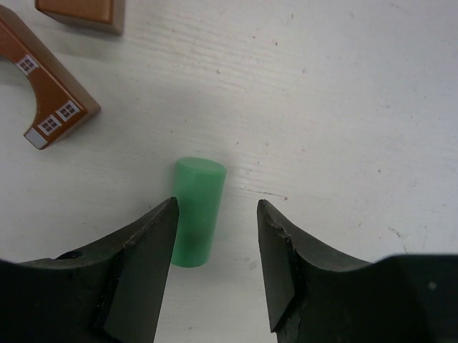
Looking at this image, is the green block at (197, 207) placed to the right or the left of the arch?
right
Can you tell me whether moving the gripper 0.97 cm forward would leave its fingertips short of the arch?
Yes
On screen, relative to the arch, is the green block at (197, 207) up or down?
down
